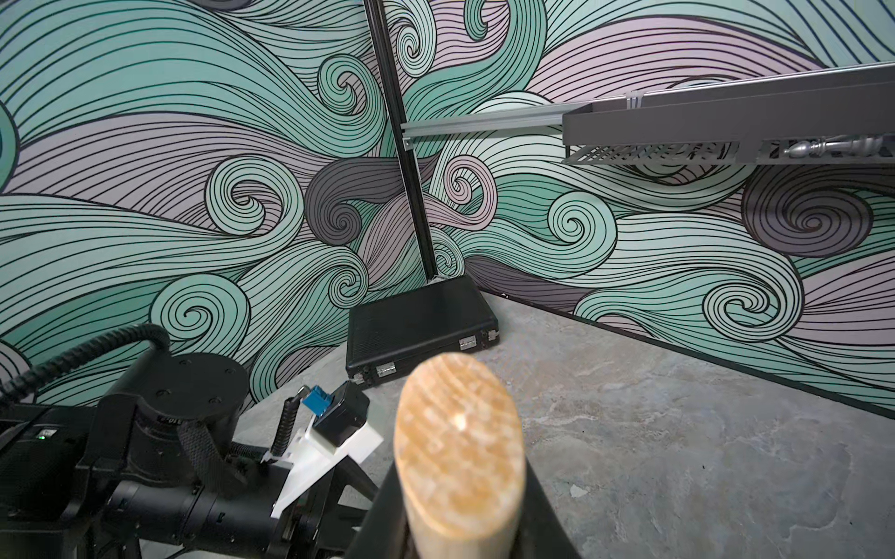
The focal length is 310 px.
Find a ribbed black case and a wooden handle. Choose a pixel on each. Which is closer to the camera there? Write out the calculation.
Ribbed black case: at (436, 319), depth: about 66.2 cm
Wooden handle: at (483, 451), depth: about 6.8 cm
Compare the depths: 6.8 < 66.2
Answer: wooden handle
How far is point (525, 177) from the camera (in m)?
0.668
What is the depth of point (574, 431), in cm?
47.2
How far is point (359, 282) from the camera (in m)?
0.817
